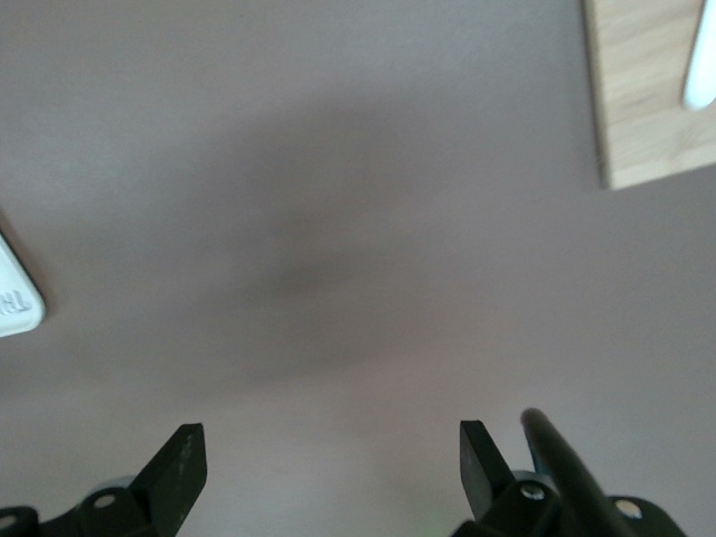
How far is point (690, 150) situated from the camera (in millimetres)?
345

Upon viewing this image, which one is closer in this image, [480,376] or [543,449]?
[543,449]

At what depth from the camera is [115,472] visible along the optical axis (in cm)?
56.2

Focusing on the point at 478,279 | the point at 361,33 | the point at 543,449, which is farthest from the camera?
the point at 478,279

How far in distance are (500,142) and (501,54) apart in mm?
68

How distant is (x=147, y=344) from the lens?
47.3 cm

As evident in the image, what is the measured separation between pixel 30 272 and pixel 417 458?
47.4 centimetres

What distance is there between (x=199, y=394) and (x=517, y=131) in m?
0.431

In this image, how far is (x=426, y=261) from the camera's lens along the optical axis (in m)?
0.413

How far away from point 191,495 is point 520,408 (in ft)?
1.380

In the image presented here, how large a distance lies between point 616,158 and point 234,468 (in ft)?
1.768

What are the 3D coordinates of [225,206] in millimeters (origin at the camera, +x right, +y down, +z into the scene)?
(-126, -60, 402)

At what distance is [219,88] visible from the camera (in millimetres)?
361

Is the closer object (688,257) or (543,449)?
(543,449)

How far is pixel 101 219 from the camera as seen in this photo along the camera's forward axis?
41.5 centimetres

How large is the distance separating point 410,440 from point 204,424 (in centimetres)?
24.6

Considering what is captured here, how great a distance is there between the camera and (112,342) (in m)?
0.475

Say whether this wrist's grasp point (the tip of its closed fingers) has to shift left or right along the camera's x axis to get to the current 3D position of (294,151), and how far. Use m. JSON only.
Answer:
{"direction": "left", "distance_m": 0.047}

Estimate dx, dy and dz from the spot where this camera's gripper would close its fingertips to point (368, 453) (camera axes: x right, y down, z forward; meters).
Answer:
(0.021, 0.161, 0.356)

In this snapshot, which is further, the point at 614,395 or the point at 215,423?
the point at 215,423

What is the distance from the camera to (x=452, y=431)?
49.8 centimetres

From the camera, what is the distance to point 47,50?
1.169ft

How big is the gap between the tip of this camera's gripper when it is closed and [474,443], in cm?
5.7

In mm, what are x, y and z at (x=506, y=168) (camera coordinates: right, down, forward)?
(126, -88, 373)

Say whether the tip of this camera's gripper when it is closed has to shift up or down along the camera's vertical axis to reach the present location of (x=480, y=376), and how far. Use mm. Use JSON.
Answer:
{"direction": "down", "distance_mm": 54}

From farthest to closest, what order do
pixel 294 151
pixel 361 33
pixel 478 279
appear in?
1. pixel 478 279
2. pixel 294 151
3. pixel 361 33

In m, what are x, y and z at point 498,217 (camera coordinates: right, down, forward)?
(0.125, -0.048, 0.392)
